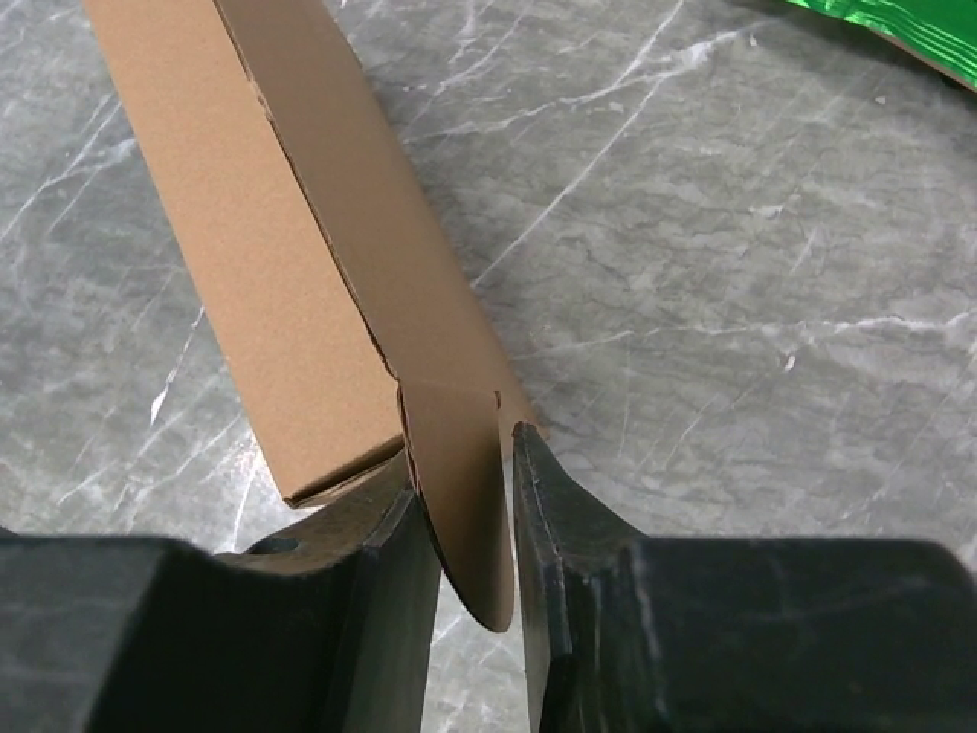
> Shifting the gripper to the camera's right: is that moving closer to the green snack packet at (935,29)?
yes
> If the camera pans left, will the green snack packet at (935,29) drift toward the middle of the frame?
no
